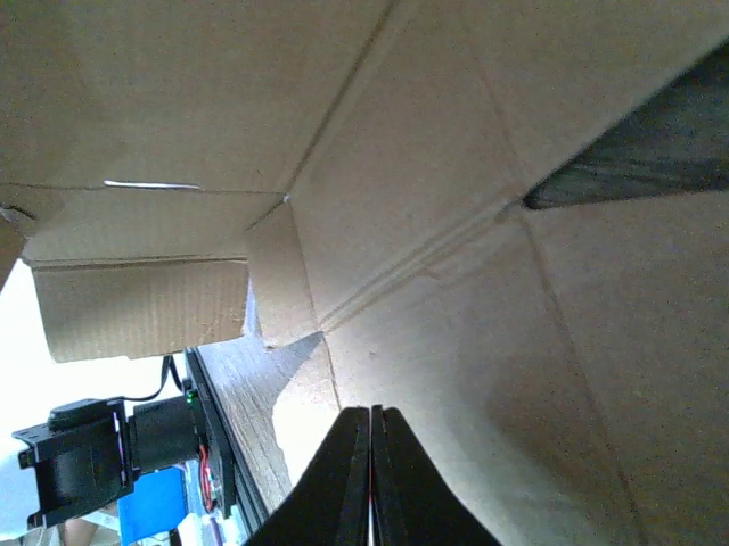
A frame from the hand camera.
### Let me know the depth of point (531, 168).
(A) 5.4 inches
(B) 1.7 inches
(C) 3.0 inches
(C) 3.0 inches

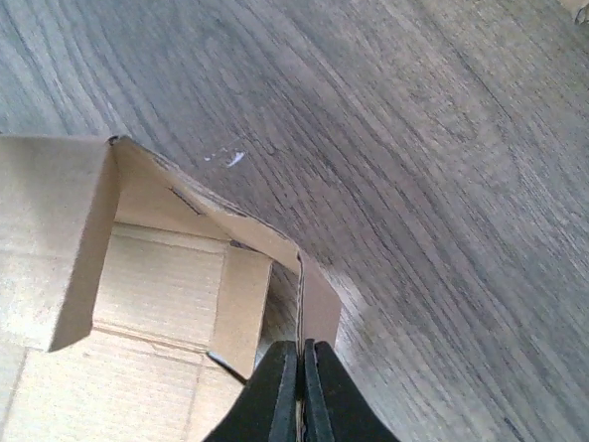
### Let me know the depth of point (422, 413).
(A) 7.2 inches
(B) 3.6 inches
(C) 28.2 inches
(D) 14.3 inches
(A) 7.2 inches

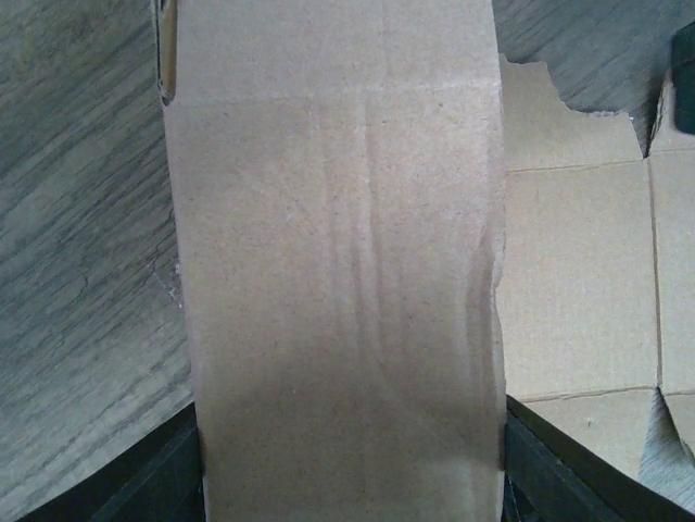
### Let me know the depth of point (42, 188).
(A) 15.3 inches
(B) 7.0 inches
(B) 7.0 inches

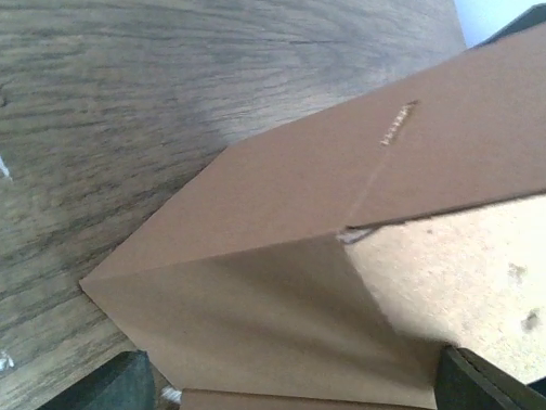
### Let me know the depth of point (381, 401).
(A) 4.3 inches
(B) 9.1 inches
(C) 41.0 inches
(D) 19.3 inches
(A) 4.3 inches

